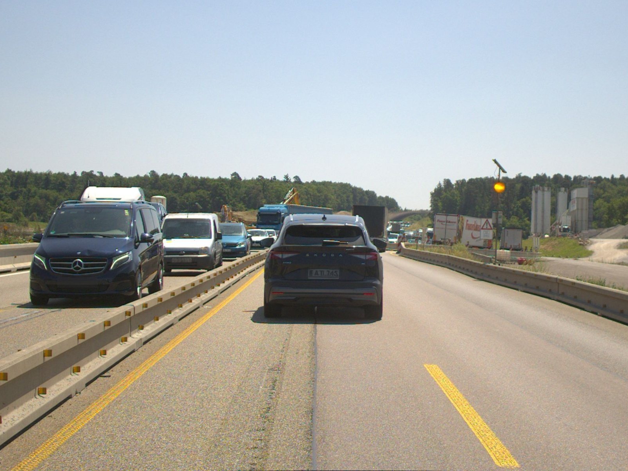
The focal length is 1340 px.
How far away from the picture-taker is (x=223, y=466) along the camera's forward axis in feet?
27.0

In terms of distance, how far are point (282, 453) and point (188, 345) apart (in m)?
7.64

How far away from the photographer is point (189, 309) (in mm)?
20483

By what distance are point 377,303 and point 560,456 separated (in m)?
10.3

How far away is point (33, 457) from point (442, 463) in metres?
2.59

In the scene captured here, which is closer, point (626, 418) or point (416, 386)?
point (626, 418)

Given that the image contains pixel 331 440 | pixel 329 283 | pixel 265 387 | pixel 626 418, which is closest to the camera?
pixel 331 440

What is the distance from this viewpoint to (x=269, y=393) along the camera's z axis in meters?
11.8

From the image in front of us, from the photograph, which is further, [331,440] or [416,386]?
[416,386]

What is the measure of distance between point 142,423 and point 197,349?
5609 millimetres

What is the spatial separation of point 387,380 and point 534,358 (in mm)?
3057

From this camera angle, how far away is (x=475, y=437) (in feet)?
31.4

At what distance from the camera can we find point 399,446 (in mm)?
9065

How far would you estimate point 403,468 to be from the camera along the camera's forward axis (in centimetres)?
825

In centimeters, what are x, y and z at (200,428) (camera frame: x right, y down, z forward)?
(-82, 139, 976)

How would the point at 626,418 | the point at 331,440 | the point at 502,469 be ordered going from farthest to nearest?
the point at 626,418 > the point at 331,440 > the point at 502,469

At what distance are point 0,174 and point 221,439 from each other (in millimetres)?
31984

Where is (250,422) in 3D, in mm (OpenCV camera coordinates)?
(-478, 1391, 10082)

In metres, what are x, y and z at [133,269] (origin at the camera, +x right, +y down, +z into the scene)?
(-3.22, 0.60, 23.99)

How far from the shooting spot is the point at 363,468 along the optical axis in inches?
325

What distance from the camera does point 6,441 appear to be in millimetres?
8566

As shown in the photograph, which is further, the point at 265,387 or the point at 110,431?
the point at 265,387

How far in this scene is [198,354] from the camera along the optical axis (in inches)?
594
